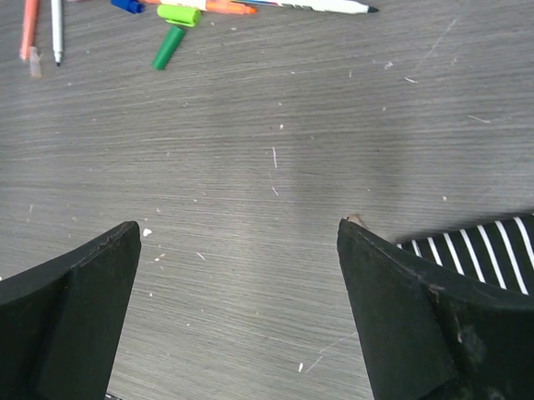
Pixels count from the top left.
Suppose the picture is shown in a mirror. Does the black-and-white striped cloth at pixel <496, 252> then appear on the right? -> No.
From the camera's view, does the lime-green cap at pixel <186, 17> add to the count of things on the gripper's left side? -> Yes.
